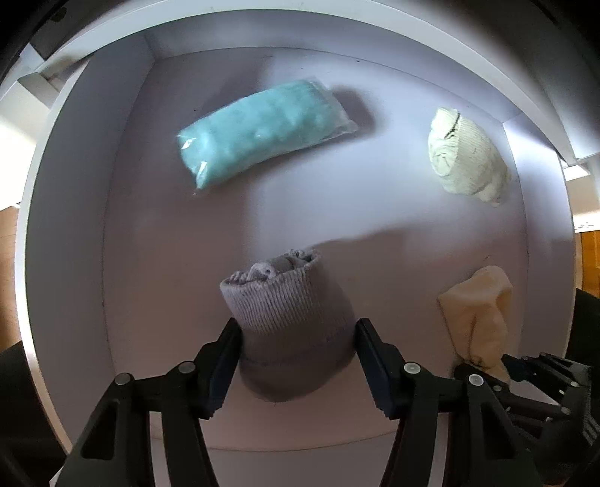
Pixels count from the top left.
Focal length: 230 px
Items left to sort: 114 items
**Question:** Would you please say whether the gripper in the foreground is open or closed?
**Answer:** The gripper is open, with its two fingers apart.

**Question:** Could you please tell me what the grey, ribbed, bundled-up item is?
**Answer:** It is a rolled-up grey sock.

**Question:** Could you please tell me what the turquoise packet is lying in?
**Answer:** In a white drawer

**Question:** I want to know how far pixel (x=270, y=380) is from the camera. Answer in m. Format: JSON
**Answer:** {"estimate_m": 0.089}

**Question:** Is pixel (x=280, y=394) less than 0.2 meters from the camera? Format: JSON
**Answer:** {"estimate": true}

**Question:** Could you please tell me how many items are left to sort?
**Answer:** There are 114 items left to sort.

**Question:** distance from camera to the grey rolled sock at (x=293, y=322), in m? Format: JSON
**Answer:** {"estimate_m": 0.087}

